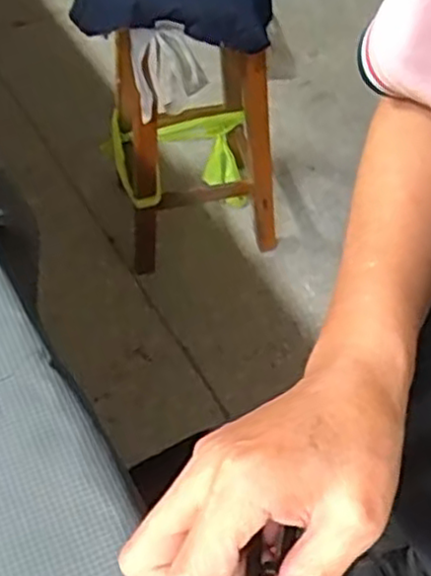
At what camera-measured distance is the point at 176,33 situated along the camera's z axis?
1.00 m

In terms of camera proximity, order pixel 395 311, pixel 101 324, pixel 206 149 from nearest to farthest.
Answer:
1. pixel 395 311
2. pixel 101 324
3. pixel 206 149

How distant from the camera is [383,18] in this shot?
1.141ft

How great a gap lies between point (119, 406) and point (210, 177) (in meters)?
0.54

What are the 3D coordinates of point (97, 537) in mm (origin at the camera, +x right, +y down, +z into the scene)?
(-60, 128, 363)

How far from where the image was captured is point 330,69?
186.9cm

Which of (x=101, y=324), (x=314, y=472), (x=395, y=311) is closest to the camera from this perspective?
(x=314, y=472)

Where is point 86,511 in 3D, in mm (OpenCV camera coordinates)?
(-67, 116, 368)

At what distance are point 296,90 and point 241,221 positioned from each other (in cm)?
42.1

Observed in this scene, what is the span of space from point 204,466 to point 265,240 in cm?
121.0

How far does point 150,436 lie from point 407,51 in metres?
1.03

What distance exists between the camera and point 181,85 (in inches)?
41.66

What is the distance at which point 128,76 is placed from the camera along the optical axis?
1.23 meters

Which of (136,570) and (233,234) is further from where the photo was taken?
(233,234)

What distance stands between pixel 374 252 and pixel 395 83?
3.52 inches

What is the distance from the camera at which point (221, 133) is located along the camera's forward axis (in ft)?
4.71

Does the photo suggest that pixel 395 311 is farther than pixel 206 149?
No

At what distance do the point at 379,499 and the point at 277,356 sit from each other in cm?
107.6

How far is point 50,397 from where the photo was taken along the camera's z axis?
1.321 ft

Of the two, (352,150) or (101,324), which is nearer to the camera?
(101,324)

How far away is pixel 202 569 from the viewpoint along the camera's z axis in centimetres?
22.7

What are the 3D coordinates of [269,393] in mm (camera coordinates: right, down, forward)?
(99, 191, 1268)

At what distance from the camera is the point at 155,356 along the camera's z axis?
1360 mm
